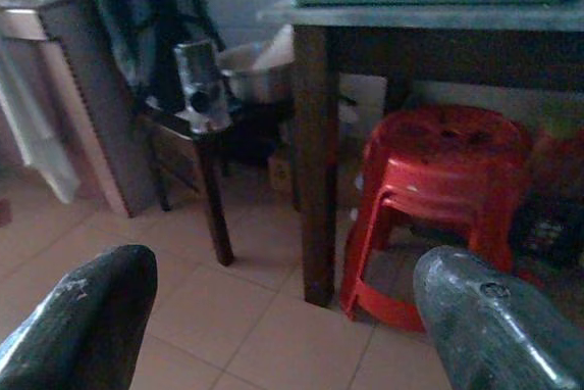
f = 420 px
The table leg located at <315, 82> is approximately 77 mm in width.
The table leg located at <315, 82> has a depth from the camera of 685 mm.
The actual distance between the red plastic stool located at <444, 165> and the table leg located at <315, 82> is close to 262 mm.
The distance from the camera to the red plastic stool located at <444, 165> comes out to 709 mm.
